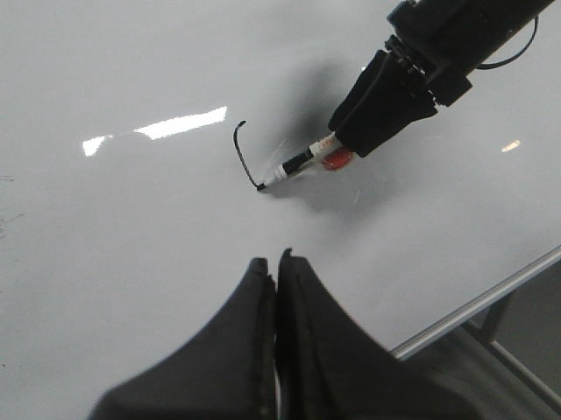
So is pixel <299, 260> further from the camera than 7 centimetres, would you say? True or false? True
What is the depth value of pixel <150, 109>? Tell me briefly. By my estimate, pixel <150, 109> is 33.4 centimetres from the camera.
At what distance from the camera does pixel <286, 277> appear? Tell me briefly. The depth of pixel <286, 277> is 11.3 centimetres.
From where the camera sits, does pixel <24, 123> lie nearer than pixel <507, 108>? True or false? True
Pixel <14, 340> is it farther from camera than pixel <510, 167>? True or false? False
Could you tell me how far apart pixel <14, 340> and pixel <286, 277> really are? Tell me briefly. The Euclidean distance from pixel <14, 340> to pixel <286, 277> measures 27.3 centimetres.
